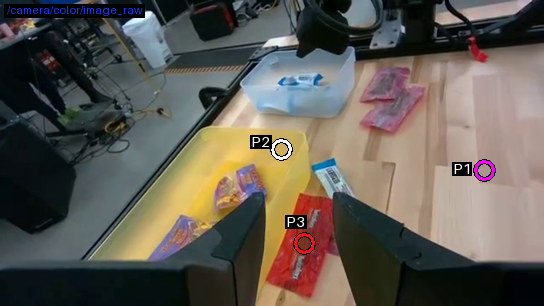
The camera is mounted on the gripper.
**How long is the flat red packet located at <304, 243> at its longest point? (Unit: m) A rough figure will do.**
I'd say 0.11 m.

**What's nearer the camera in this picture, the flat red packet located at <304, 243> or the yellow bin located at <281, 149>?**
The flat red packet, I think.

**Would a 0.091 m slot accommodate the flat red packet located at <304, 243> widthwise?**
yes

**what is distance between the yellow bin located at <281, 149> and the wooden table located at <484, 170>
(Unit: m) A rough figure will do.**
My estimate is 0.24 m.

